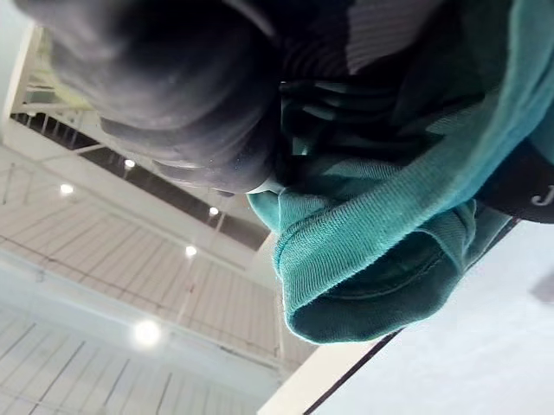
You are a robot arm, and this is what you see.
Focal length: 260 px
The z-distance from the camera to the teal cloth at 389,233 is 63 millimeters.
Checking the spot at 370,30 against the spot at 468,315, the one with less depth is the spot at 370,30.
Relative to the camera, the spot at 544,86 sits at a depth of 71 millimeters.
